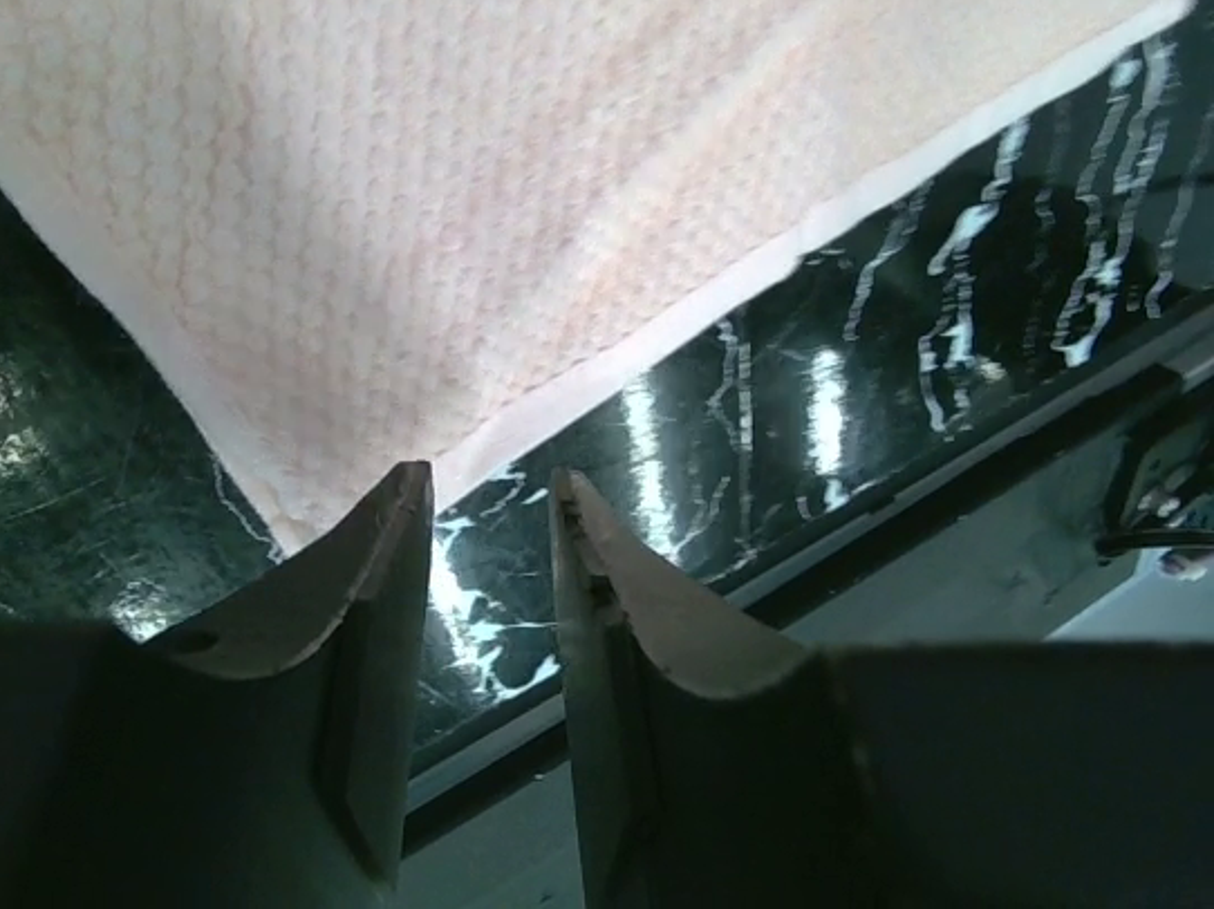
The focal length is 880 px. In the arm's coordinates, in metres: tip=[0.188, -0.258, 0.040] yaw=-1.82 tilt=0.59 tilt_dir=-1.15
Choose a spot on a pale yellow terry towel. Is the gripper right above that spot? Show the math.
Pale yellow terry towel: pixel (415, 130)
Going straight down, the gripper lands at: (430, 423)
Offset right in the image ≈ 0.002 m
Offset up in the image ≈ 0.054 m
Image right, in the arm's axes = (cos(yaw), sin(yaw)) = (cos(-1.82), sin(-1.82)) = (-0.247, -0.969)
Image up, in the arm's axes = (-sin(yaw), cos(yaw)) = (0.969, -0.247)
Move = offset right · image right + offset up · image up = 0.002 · (-0.247, -0.969) + 0.054 · (0.969, -0.247) = (0.052, -0.015) m
Target = tip + move = (0.188, -0.258) + (0.052, -0.015) = (0.240, -0.273) m
Distance to move = √(0.052² + (-0.015)²) = 0.054 m
Lined up (within 0.02 m)? 0.054 ≥ 0.02, so no
